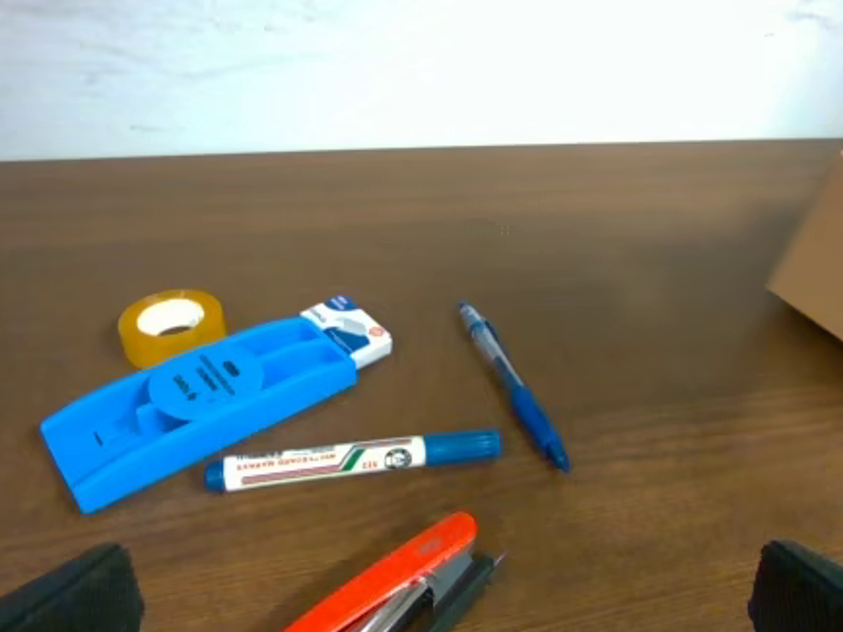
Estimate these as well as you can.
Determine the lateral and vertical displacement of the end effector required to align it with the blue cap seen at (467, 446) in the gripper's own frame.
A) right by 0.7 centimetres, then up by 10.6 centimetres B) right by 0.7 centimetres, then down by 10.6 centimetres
B
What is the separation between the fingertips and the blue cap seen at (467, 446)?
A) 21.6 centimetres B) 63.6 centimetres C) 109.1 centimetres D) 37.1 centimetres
A
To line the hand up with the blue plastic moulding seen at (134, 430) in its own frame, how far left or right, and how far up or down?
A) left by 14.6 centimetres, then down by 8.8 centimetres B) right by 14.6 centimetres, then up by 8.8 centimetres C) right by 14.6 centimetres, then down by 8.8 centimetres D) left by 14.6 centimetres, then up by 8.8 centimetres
A
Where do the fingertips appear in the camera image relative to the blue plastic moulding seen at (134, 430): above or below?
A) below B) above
A
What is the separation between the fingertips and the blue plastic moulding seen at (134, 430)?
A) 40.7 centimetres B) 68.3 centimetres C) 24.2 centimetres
C
